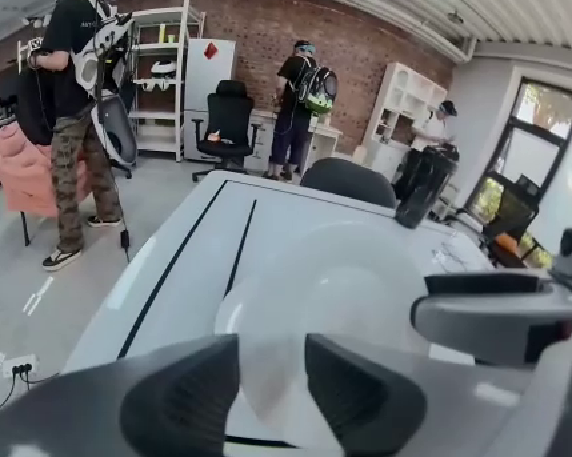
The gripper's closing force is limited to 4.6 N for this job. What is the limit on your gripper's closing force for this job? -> 4.6 N
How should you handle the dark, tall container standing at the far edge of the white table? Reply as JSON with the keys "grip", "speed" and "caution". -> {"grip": "close the jaws around its sides, firmly but without squeezing hard", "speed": "slow", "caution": "keep it upright in case there is something inside"}
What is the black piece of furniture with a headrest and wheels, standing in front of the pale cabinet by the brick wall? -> An office chair
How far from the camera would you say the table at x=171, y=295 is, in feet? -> Roughly 0.6 feet.
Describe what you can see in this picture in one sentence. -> Beyond the gripper's dark jaws is a white table in a bright room with a brick wall, shelves, chairs and several people standing around, some wearing backpack-like gear.
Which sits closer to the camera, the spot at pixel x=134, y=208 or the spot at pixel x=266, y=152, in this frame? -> The spot at pixel x=134, y=208.
